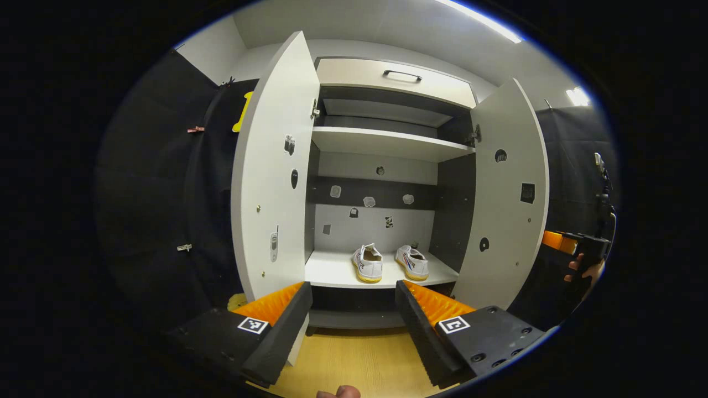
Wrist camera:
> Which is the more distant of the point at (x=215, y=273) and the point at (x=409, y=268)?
the point at (x=215, y=273)
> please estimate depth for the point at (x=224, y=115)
0.681 meters
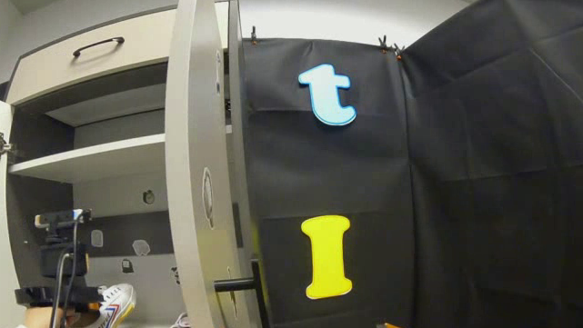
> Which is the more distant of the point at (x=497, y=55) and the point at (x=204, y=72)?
the point at (x=497, y=55)
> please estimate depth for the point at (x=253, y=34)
1.109 meters
